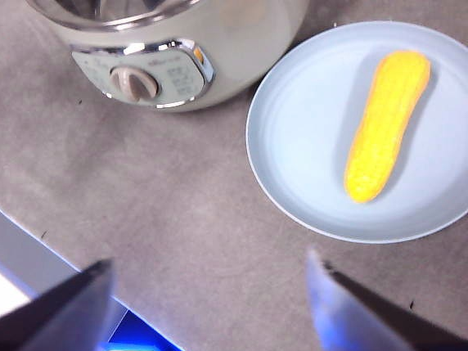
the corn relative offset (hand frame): right by 13 cm, up by 2 cm, forward by 17 cm
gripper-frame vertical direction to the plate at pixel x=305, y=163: down
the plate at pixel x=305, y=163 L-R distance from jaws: right by 8 cm
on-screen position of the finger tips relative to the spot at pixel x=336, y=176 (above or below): below
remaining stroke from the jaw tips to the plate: 20 cm
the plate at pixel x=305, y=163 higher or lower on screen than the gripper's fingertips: higher
